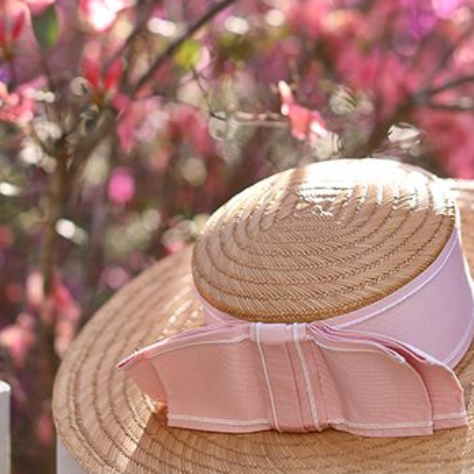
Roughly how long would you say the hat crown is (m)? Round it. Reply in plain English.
From one end to the other, the hat crown is roughly 0.2 m.
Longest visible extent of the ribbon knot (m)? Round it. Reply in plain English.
Measured end to end, the ribbon knot is approximately 0.2 m.
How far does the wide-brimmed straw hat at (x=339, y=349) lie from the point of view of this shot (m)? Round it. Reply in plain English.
The camera depth at the wide-brimmed straw hat at (x=339, y=349) is 1.4 m.
